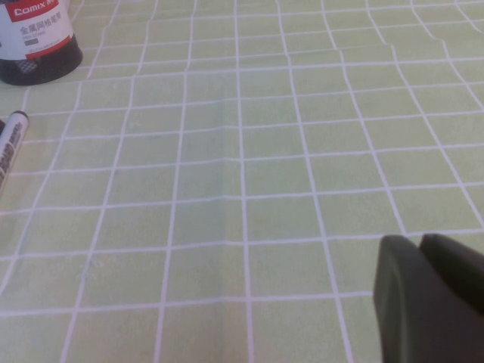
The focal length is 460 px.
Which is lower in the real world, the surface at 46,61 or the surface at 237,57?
surface at 237,57
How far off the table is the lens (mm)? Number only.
219
